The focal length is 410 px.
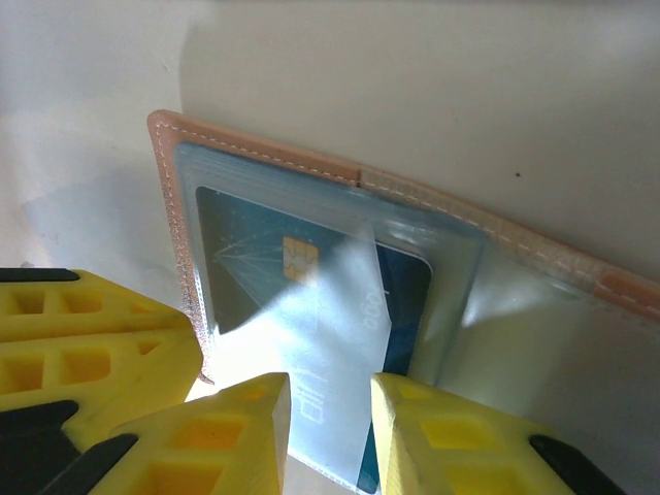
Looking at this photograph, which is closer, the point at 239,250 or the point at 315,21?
the point at 315,21

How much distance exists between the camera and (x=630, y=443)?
7.1cm

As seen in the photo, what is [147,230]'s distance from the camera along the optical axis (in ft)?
0.459

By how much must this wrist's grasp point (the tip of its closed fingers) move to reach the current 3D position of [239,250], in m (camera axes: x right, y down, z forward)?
(-0.024, -0.033, 0.010)

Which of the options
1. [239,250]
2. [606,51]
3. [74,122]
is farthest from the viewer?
[74,122]

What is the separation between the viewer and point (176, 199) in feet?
0.377

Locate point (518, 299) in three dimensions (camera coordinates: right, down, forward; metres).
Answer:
(0.034, 0.009, 0.071)

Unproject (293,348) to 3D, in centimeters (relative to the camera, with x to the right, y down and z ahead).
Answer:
(-0.9, 2.7, 10.9)

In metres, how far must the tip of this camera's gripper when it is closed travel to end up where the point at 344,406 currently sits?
0.017

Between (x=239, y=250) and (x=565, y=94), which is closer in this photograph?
(x=565, y=94)

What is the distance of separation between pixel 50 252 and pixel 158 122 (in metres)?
0.156

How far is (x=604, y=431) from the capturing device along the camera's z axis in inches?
2.87

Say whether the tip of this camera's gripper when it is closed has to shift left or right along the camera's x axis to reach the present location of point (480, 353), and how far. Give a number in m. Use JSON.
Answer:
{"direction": "right", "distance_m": 0.029}

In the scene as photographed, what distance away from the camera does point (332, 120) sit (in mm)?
77

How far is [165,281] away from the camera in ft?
0.496

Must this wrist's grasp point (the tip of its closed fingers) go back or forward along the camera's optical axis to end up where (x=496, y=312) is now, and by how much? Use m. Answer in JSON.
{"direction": "back", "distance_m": 0.019}

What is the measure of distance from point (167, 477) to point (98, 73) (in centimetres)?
10.7

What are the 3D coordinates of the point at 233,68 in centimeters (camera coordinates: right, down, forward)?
(-2.0, -3.8, 8.4)

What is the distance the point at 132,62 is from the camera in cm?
10.2

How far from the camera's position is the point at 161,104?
0.104 m

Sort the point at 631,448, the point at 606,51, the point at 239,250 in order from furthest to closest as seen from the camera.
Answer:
the point at 239,250, the point at 631,448, the point at 606,51

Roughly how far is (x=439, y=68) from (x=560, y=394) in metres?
0.062

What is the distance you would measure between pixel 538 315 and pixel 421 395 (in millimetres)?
26

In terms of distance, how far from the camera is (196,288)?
130 mm

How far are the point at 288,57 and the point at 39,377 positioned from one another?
0.294ft

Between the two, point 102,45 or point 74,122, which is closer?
point 102,45

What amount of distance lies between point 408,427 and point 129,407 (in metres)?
0.064
